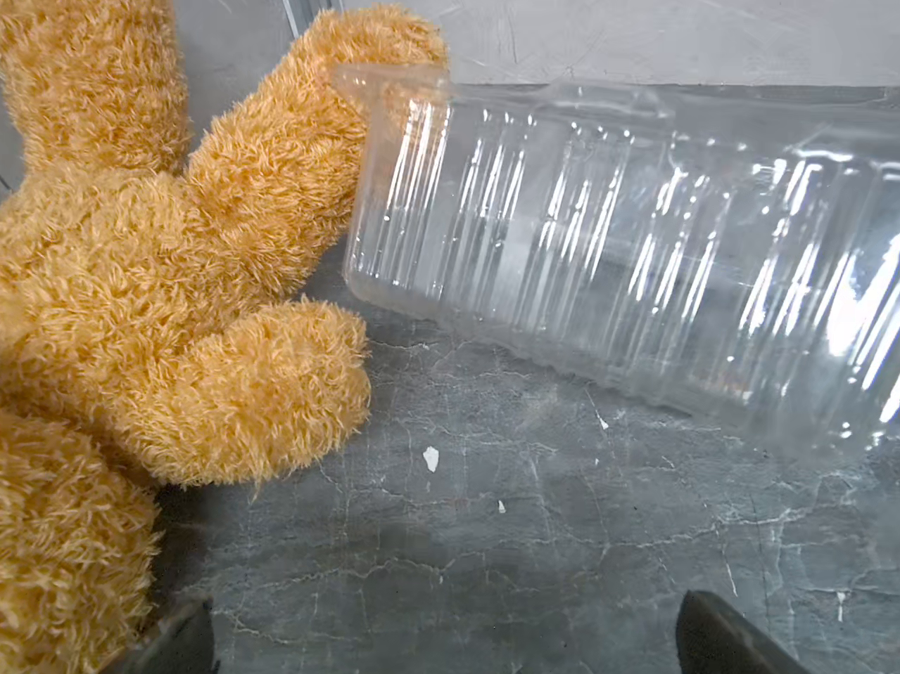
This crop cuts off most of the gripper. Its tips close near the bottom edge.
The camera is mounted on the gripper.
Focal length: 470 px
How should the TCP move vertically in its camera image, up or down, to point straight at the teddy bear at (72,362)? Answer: up
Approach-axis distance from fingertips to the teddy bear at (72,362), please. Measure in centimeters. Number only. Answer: 6.9
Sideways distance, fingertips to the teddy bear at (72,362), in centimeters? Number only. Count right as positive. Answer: -11.6
